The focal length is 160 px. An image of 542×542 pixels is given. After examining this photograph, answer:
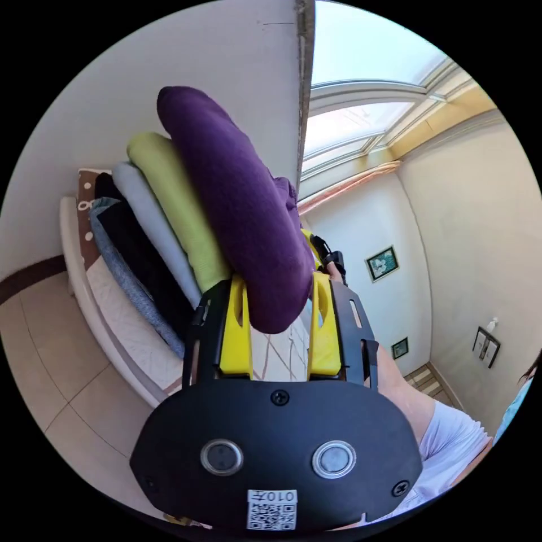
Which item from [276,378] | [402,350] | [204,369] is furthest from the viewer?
[402,350]

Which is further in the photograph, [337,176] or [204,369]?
[337,176]

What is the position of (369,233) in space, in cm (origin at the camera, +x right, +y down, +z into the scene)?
(168.0, -73.3, 237.8)

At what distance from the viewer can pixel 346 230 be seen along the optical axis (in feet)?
7.992

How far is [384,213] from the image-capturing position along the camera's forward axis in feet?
7.318

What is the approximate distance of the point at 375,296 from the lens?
2.625 m

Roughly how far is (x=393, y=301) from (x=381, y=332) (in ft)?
2.381

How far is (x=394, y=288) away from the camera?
252.2 centimetres

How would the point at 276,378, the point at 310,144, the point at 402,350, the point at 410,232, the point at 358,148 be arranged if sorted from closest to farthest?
the point at 276,378 < the point at 310,144 < the point at 358,148 < the point at 410,232 < the point at 402,350

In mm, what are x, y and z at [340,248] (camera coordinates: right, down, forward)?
(1152, -468, 2494)

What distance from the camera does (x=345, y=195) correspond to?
7.492 feet

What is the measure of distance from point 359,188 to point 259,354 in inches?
113.54

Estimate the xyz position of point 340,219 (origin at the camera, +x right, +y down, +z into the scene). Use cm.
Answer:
(113.7, -93.4, 241.1)

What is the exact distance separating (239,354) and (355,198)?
9.657 feet

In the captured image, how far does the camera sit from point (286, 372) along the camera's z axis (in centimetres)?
59.0

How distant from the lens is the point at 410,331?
104.82 inches

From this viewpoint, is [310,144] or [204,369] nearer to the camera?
[204,369]

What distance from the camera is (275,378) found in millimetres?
490

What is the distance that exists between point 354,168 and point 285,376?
2851 mm

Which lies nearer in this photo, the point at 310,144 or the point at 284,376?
the point at 284,376

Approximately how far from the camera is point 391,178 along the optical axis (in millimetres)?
2029

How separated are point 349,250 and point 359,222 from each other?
520 millimetres

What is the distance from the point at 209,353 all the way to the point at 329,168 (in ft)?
9.124
